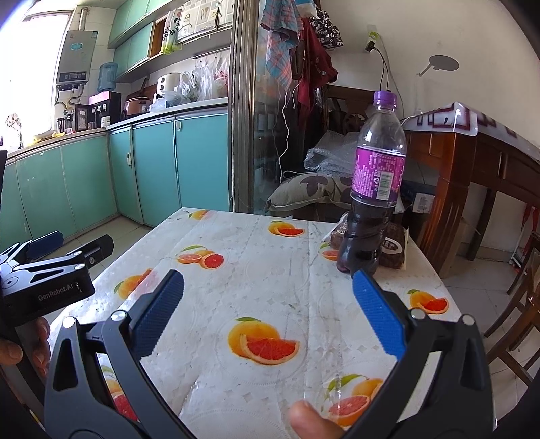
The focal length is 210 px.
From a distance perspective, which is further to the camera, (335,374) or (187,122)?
(187,122)

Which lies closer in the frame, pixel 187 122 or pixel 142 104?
pixel 187 122

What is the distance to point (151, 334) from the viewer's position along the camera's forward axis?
0.066 meters

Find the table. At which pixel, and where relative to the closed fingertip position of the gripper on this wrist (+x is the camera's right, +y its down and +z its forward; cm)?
[270, 270], offset (0.1, 4.7, 15.6)

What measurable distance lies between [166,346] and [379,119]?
0.335 metres

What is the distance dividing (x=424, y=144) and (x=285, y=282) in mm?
523

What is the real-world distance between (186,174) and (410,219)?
1.116 metres

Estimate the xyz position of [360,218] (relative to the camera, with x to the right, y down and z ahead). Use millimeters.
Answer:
(113, 9, 240)

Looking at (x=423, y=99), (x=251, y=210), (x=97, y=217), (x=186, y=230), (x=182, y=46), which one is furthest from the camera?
(x=97, y=217)

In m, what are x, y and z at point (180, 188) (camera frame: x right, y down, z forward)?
(-0.463, -0.118, 1.012)

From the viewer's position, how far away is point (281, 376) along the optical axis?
0.141 metres

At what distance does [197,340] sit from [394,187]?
0.881ft

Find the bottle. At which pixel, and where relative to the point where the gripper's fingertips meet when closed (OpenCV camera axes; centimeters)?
[376, 189], offset (12.0, -6.1, 8.1)

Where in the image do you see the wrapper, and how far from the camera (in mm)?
[393, 248], 287 mm

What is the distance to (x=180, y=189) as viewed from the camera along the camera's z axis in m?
1.011

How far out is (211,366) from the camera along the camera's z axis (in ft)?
0.478

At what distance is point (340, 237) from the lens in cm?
32.7

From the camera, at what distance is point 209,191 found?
0.943m

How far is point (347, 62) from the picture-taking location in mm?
915

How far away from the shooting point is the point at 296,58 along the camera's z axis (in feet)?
2.168
